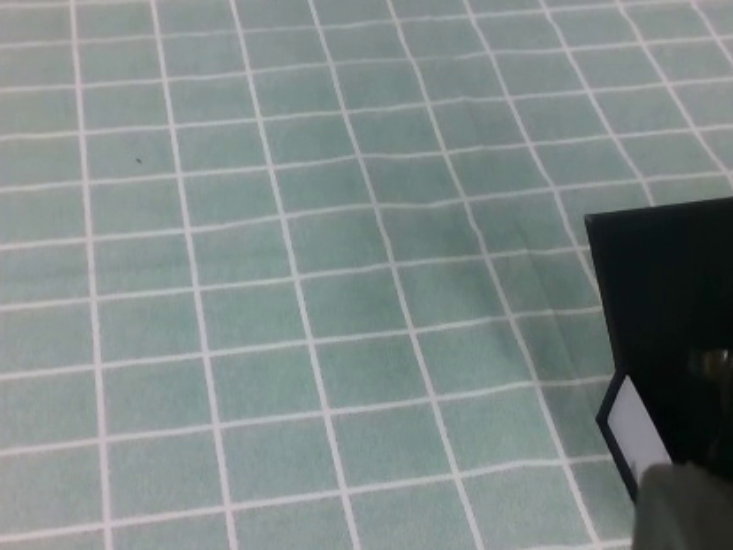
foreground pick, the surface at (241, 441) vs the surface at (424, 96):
The surface at (241, 441)
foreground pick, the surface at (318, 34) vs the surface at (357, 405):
The surface at (357, 405)
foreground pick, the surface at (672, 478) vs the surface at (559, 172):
The surface at (672, 478)
